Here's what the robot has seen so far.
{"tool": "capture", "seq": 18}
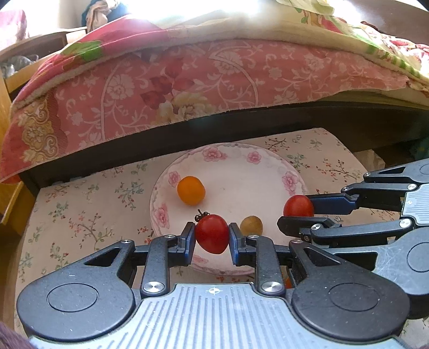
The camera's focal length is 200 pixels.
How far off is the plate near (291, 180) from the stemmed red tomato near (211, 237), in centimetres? 14.5 cm
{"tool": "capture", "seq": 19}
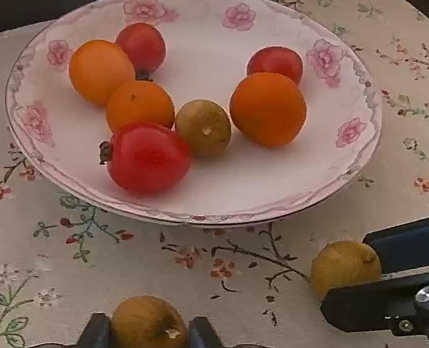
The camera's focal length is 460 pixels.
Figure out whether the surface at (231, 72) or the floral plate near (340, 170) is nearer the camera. the floral plate near (340, 170)
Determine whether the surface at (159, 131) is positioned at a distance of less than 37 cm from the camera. yes
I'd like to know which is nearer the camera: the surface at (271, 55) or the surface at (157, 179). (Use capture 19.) the surface at (157, 179)
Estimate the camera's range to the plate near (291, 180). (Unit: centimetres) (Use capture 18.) 23.6 cm
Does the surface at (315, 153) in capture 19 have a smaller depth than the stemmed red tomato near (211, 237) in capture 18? no
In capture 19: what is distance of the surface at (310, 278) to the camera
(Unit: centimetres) 17.6 cm
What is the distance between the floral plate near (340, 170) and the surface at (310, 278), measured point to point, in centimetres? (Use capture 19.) 4.7 cm
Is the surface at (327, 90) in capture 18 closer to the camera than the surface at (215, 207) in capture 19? no
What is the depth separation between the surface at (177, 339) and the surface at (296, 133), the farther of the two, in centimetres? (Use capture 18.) 30.2 cm
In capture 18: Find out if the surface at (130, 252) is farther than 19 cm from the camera no
